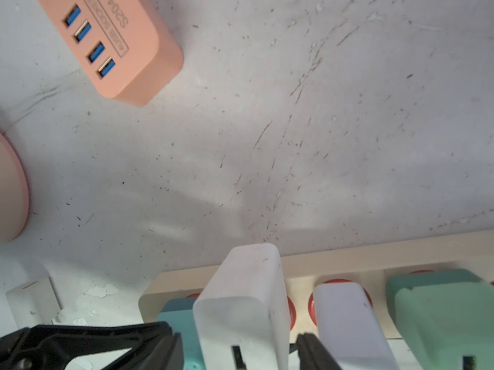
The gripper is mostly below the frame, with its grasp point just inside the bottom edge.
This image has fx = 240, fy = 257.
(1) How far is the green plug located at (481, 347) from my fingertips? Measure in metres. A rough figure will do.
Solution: 0.09 m
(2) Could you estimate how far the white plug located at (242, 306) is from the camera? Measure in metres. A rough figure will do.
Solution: 0.10 m
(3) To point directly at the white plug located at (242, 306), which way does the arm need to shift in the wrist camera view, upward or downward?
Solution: up
